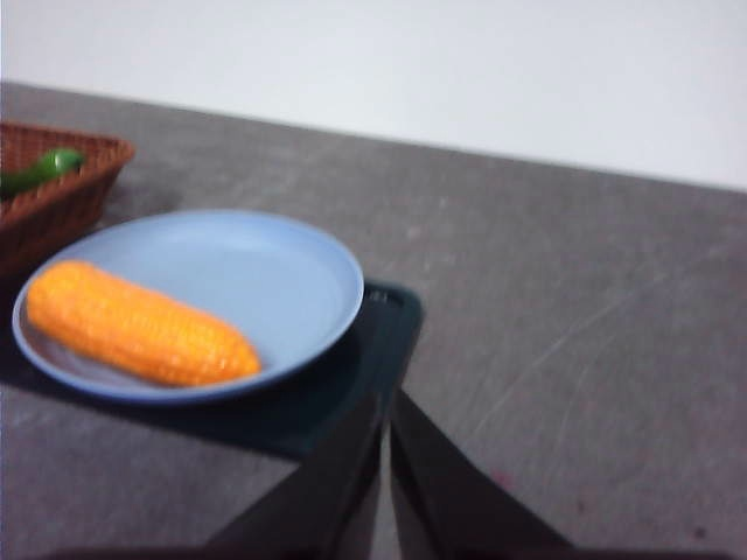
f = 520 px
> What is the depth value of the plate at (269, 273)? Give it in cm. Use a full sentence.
The distance from the camera to the plate at (269, 273) is 37.7 centimeters.
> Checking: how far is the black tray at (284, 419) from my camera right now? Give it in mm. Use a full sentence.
Looking through the camera, the black tray at (284, 419) is about 270 millimeters away.
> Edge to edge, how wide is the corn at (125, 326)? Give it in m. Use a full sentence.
The real-world width of the corn at (125, 326) is close to 0.042 meters.
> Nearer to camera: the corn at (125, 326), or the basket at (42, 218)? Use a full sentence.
Of the basket at (42, 218) and the corn at (125, 326), the one nearer the lens is the corn.
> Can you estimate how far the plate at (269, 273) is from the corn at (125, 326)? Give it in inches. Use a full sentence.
The vector from the corn at (125, 326) to the plate at (269, 273) has a length of 5.0 inches.
